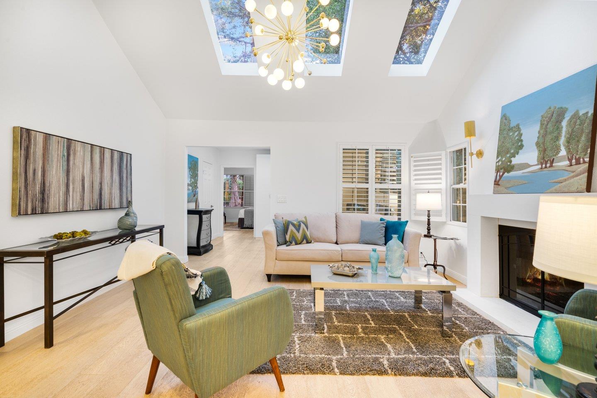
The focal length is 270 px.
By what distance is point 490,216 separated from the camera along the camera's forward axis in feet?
9.68

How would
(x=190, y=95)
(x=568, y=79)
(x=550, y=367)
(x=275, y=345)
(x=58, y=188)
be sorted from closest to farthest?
(x=550, y=367), (x=275, y=345), (x=568, y=79), (x=58, y=188), (x=190, y=95)

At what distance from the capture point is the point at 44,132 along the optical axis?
8.52 ft

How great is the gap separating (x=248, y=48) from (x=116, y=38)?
177 centimetres

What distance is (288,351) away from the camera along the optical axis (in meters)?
2.06

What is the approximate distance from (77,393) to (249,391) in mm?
1044

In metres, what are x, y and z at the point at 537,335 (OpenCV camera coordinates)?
(0.99, 0.57, 1.12)

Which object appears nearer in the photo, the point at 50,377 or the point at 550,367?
the point at 550,367

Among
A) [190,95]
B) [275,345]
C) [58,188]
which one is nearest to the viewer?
[275,345]

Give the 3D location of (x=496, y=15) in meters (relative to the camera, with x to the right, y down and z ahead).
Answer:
(2.35, -2.17, 3.20)

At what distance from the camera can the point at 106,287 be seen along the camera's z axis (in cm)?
349

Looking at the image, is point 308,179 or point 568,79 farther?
point 308,179

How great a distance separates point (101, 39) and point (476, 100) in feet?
16.0

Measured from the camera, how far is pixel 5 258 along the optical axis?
2.32 meters

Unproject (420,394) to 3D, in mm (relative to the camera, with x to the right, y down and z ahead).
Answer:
(739, 1186, 1641)

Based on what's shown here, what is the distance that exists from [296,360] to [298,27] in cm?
322

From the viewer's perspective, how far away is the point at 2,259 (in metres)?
2.14

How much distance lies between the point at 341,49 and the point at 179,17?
88.8 inches

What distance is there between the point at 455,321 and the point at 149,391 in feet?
8.50

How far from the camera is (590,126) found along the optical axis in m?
2.07

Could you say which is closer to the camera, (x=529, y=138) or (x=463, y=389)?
(x=463, y=389)

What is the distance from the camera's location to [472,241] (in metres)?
3.27

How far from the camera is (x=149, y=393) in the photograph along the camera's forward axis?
1638 mm
